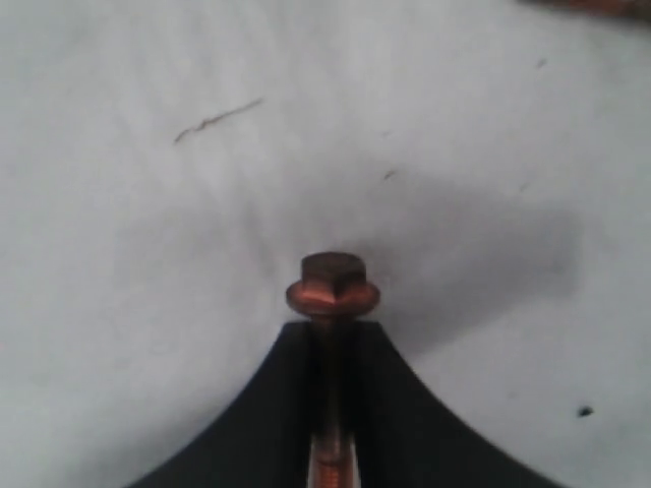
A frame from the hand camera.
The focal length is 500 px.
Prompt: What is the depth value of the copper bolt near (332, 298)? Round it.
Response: Its depth is about 4 inches.

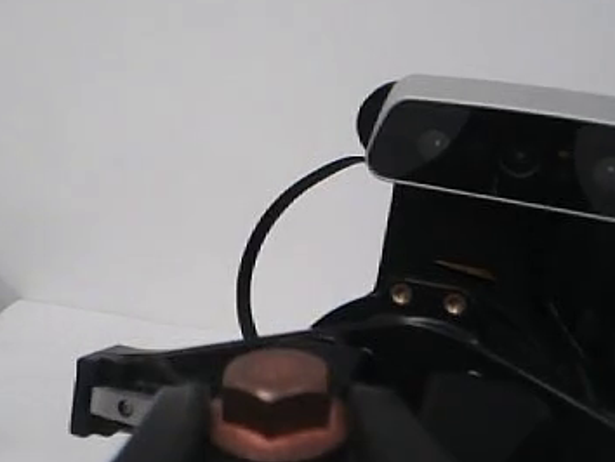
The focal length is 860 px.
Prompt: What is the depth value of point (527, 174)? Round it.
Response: Its depth is about 8 inches.

